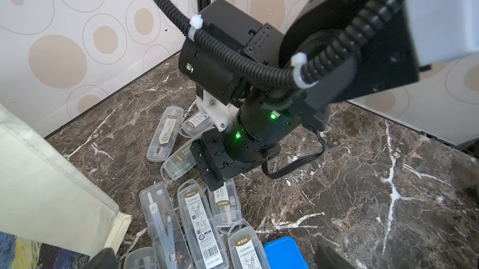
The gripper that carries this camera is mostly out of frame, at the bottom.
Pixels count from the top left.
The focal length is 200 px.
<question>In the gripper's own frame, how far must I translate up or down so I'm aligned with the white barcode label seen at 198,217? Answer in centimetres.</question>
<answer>Move the gripper 13.8cm down.</answer>
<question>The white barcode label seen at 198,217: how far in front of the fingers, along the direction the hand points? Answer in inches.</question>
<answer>Estimated 6.3in.</answer>
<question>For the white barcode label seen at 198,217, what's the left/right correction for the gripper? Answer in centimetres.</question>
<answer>Roughly 2.5cm to the left.</answer>
